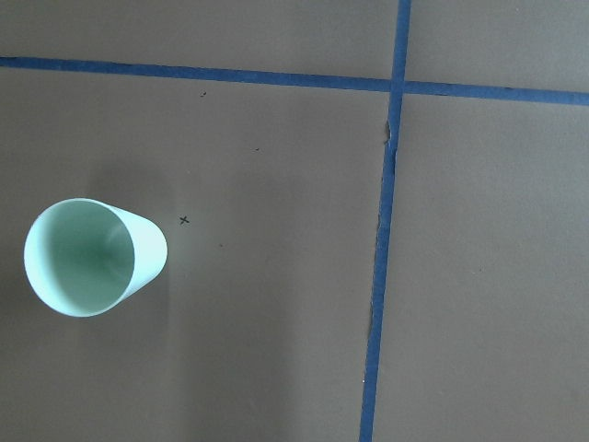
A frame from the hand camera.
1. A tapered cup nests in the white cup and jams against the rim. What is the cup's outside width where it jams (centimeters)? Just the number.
7.1
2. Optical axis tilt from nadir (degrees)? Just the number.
4
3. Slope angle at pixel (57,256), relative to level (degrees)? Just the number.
87
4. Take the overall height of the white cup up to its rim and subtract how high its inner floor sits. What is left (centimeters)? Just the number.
8.1
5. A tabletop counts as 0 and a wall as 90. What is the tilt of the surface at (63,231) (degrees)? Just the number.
85
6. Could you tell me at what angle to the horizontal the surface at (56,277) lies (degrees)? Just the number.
85
